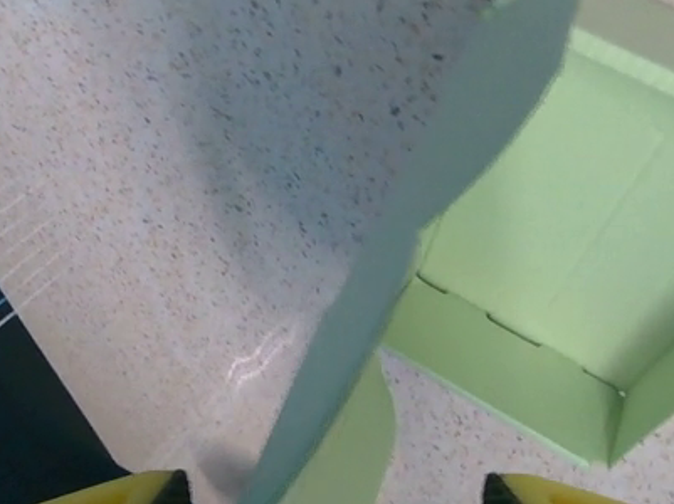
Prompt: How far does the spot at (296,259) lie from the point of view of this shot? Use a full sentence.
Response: The spot at (296,259) sits 13.2 inches from the camera.

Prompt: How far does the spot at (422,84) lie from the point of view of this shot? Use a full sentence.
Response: The spot at (422,84) sits 9.2 inches from the camera.

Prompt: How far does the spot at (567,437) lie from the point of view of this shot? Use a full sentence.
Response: The spot at (567,437) sits 10.0 inches from the camera.

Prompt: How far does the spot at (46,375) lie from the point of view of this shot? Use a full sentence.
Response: The spot at (46,375) sits 26.5 inches from the camera.

